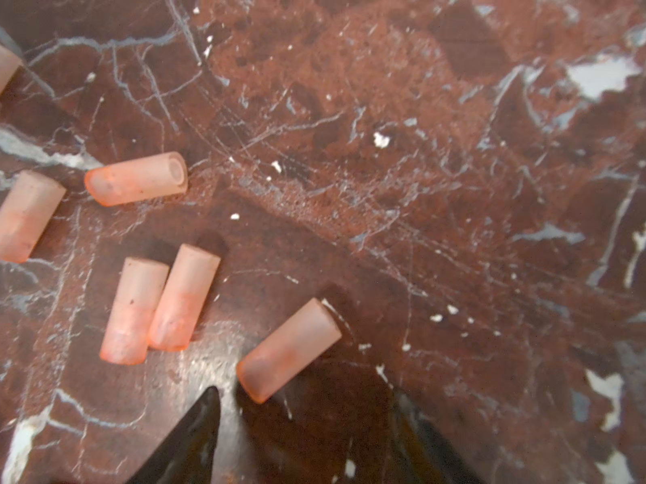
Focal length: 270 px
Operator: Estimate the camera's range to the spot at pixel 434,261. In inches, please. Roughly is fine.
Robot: The camera is 4 inches from the spot at pixel 434,261.
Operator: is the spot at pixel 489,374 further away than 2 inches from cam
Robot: Yes
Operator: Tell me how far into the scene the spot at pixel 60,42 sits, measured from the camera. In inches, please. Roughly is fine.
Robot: Maybe 5 inches.
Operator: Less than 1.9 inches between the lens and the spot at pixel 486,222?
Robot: No
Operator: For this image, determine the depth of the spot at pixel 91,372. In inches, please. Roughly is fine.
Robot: I'd say 4 inches.
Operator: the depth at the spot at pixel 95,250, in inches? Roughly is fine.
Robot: Around 4 inches.
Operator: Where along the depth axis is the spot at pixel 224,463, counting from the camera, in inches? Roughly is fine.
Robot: 4 inches, roughly.
